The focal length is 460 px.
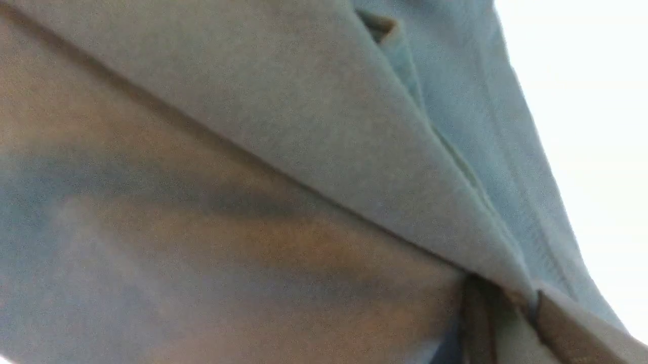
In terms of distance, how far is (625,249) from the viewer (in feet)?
0.675

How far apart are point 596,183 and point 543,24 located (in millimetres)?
73

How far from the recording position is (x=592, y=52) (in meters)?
0.198

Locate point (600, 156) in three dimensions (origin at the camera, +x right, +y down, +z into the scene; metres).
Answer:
(0.117, -0.015, 0.202)

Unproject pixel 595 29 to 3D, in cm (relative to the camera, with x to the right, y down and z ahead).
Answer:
(11.2, -6.9, 19.8)

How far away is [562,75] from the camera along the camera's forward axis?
0.197 m

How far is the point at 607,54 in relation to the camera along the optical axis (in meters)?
0.199

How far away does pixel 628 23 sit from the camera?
200 millimetres

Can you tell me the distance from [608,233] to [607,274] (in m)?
0.018

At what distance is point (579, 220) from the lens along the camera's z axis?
0.201 meters

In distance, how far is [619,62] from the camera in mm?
201

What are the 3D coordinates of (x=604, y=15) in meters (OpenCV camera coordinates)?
(0.117, -0.075, 0.198)

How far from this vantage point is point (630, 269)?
20.6cm

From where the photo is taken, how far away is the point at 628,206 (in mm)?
205

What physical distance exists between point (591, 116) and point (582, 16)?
4.2 centimetres
